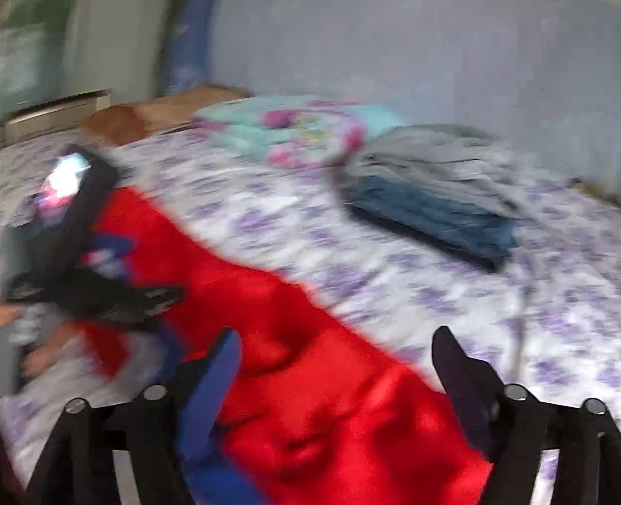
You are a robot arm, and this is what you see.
How far away does the point at (572, 241) sit from the point where this was shot? Reply in plain English.
Close to 16.8 inches.

Between the point at (267, 348) and the point at (460, 442), how far is it? Reply in plain English.
They're about 5.7 inches apart.

Quick one: the point at (460, 442) or the point at (398, 67), which is farther out from the camera? Reply in plain English.
That's the point at (398, 67).

Tell me the distance between the point at (572, 241) and the point at (165, 53). Reply in plain English.
Straight line: 76.6 inches.

